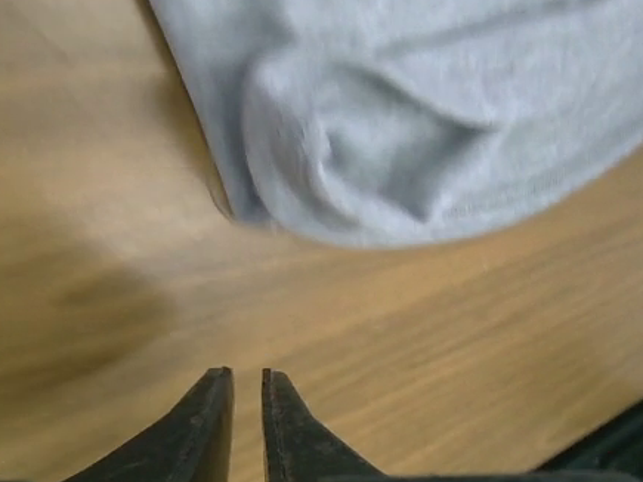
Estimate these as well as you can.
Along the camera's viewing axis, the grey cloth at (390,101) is 17 cm out.
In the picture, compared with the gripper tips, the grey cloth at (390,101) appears higher.
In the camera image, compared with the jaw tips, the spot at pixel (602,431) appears lower.
